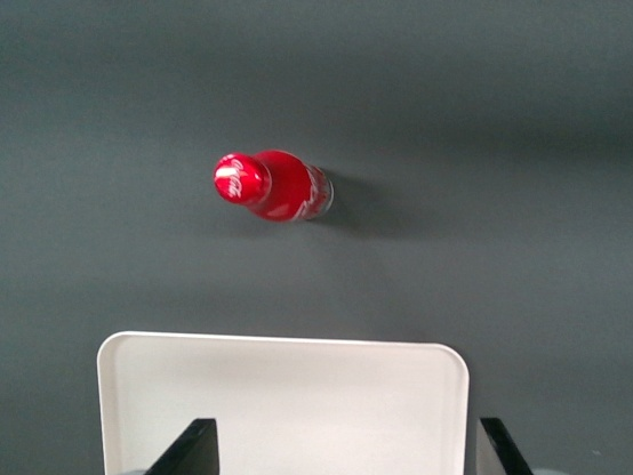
[request] How far is the small red plastic coke bottle @ x=272, y=183 laterally from where the fingertips are, in centimeters?
[reply] 5.2 centimeters to the left
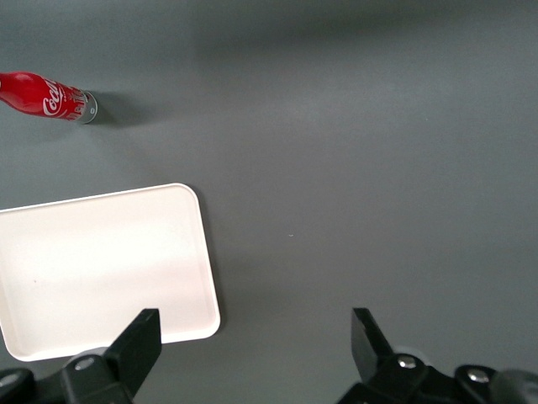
[request] How far is the bottle @ x=38, y=96 laterally from where the fingertips are, in centimeters?
[reply] 28.3 centimeters to the left
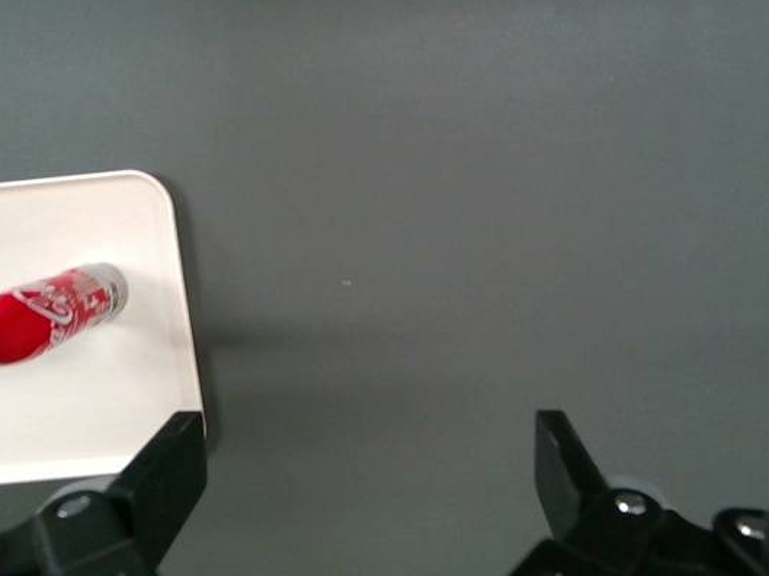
[request] How far is the bottle @ x=32, y=317 laterally from where the fingertips are, in centimeters?
[reply] 23.8 centimeters to the left
